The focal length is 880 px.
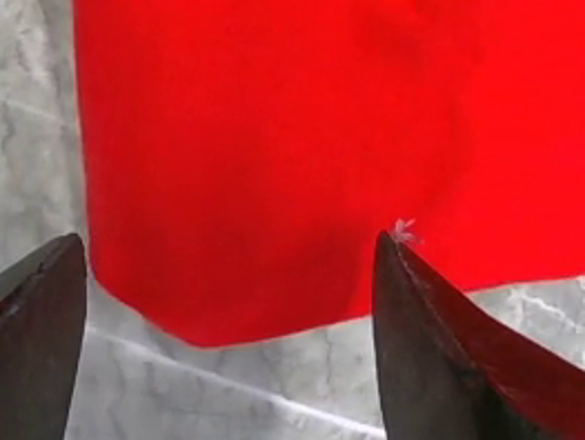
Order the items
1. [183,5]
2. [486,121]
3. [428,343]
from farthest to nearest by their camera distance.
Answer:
[486,121] > [183,5] > [428,343]

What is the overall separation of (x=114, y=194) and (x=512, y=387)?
9.9cm

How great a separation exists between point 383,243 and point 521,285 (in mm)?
78

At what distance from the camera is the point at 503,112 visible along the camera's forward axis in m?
0.179

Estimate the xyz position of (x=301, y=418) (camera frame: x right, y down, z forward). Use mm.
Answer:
(2, 47, 212)

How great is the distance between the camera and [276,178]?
17.0cm

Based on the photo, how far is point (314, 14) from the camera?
0.161 meters

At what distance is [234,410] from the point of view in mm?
206

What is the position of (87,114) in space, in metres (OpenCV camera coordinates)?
(-0.039, -0.020, 0.163)

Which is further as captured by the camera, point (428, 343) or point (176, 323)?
point (176, 323)

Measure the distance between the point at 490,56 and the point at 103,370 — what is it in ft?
0.345

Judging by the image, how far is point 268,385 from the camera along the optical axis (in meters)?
0.205

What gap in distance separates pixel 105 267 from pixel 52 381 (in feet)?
0.162

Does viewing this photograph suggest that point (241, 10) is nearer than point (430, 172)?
Yes

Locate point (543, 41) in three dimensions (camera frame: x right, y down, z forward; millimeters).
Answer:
(50, -36, 176)

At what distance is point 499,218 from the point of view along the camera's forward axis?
0.620 ft

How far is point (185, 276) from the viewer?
0.572ft

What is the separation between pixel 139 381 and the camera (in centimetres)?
19.5

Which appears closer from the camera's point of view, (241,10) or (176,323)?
(241,10)

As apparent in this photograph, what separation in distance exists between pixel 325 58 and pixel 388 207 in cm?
3.4

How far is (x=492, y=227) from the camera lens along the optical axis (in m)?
0.190

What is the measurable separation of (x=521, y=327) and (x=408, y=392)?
11.4 centimetres

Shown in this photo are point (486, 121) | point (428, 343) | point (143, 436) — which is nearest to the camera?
point (428, 343)
